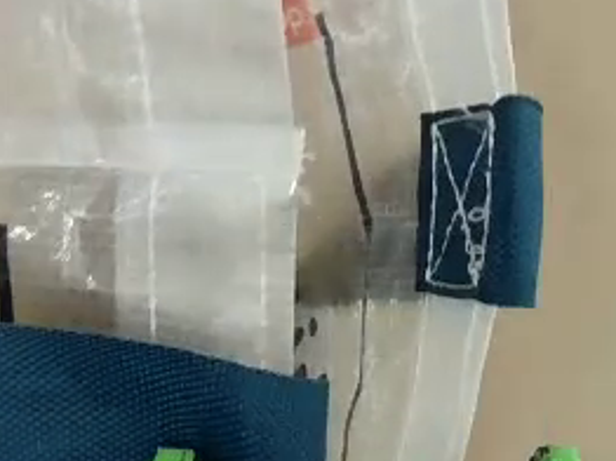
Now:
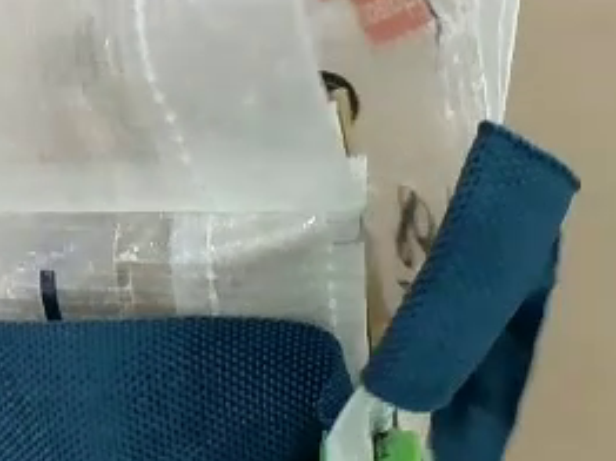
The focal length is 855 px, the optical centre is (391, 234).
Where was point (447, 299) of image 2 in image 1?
moved
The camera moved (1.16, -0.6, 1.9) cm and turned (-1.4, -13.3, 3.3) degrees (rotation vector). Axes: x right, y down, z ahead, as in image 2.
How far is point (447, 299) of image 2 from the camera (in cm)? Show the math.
In image 1: it moved, so can't triangulate
Depth ~ 11.1 cm
